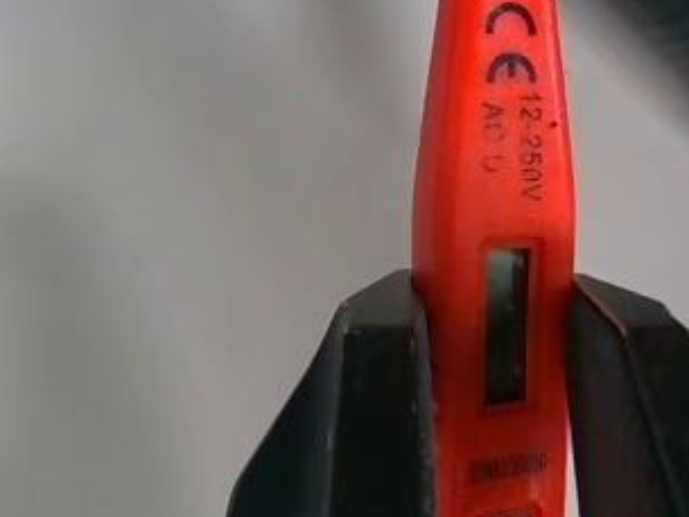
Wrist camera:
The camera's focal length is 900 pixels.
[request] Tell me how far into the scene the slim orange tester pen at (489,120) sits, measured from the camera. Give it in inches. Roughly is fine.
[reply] The slim orange tester pen at (489,120) sits about 3 in away.
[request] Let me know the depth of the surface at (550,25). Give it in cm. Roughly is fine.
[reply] Looks like 9 cm.
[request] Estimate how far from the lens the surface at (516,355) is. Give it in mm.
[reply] About 91 mm from the camera.
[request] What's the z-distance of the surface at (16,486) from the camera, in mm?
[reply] Roughly 142 mm from the viewpoint.
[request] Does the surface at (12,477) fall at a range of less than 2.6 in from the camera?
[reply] no
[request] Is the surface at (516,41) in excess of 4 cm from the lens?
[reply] yes
